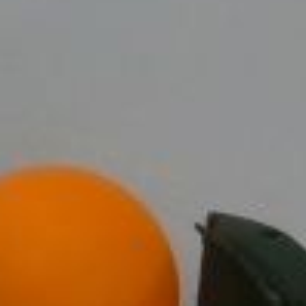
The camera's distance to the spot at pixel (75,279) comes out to 91mm.
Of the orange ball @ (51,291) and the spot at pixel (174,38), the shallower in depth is the orange ball @ (51,291).
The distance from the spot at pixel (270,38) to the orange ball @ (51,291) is 112mm.
